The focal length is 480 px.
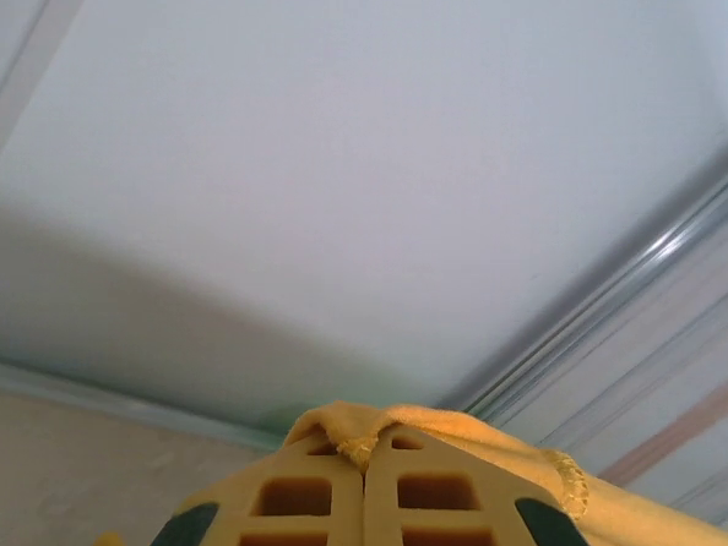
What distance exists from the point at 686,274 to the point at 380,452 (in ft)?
3.14

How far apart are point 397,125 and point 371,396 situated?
0.58m

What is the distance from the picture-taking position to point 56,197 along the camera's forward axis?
0.58 m

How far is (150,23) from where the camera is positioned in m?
0.51

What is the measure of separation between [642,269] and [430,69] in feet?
1.86

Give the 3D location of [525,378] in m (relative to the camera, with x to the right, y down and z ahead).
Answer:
(0.328, 0.216, 0.977)

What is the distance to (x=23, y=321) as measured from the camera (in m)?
0.67

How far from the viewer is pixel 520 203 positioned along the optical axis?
809 mm

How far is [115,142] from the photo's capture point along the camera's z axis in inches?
22.33

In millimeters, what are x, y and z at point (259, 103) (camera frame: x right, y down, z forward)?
(-130, -210, 588)

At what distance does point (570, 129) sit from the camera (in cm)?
75.1

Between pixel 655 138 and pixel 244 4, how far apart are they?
2.298ft

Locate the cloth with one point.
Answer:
(461, 426)

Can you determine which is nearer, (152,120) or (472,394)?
(152,120)

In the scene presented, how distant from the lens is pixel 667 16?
0.69 metres

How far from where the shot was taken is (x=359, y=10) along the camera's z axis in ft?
1.83

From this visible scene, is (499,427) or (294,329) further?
(499,427)

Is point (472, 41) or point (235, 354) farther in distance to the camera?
point (235, 354)
